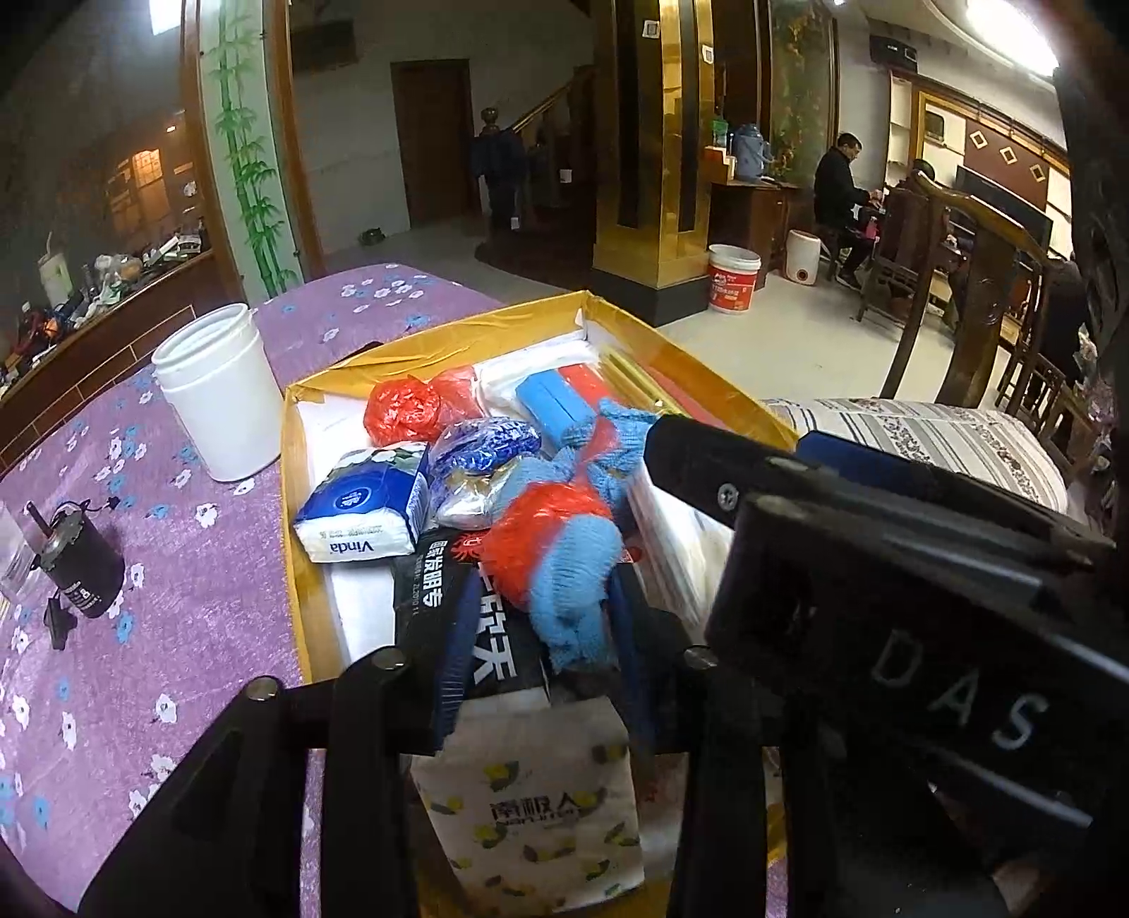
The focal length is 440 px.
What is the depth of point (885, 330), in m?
2.199
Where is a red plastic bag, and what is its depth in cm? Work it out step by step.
Position in the image: (519, 540)
Opposite edges: (494, 580), (586, 484)
Span in pixels = √((586 − 494)² + (580 − 484)²) = 133 px
Real span ≈ 4.4 cm
Distance = focal length × real span ÷ span in pixels = 440 × 4.4 ÷ 133 = 14.6 cm
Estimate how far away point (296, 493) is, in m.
0.194
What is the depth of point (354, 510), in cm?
16.8
